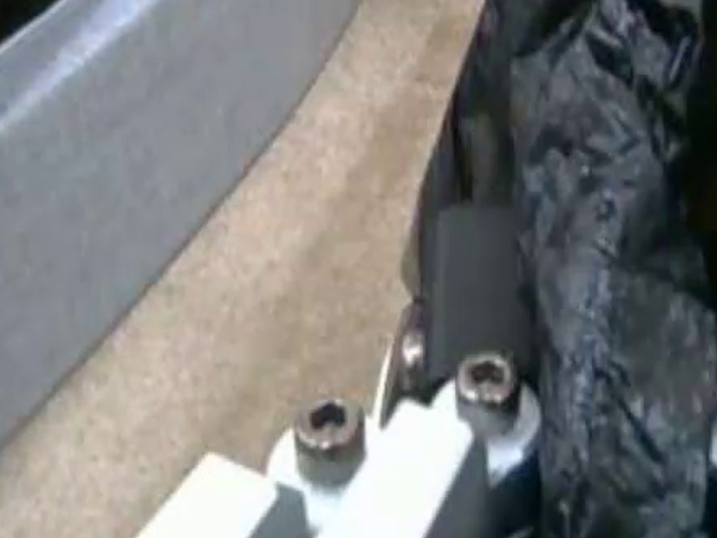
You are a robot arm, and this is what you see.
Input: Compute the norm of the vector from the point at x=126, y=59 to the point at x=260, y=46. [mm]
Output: 142 millimeters
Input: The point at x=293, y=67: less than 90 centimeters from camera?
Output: yes
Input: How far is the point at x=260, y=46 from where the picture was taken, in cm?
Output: 66.3 centimeters
